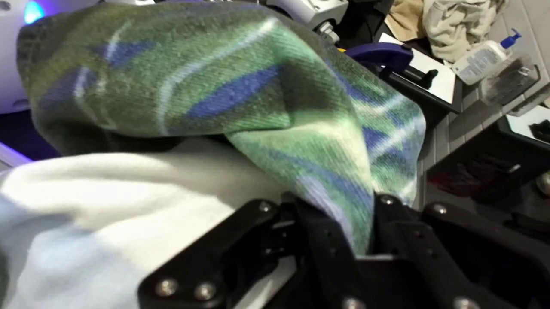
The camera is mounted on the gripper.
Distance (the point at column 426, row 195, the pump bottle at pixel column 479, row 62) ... 0.598 m
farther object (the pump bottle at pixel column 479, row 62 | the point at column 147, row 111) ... the pump bottle at pixel column 479, row 62
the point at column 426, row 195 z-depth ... 1.422 m
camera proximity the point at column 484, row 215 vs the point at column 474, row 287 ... the point at column 474, row 287
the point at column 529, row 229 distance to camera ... 1.428 m
